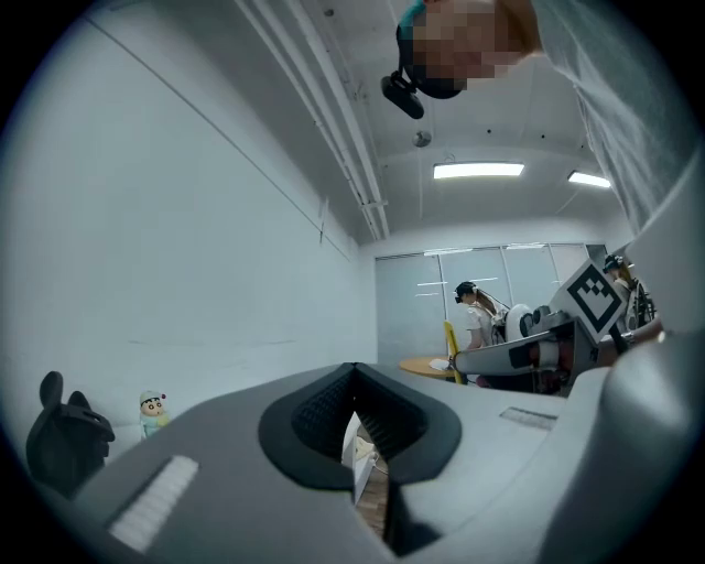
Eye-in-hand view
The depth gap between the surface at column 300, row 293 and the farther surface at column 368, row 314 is 137 centimeters.
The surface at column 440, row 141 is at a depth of 186 centimeters.
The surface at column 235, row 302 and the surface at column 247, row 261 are 24 centimeters apart.
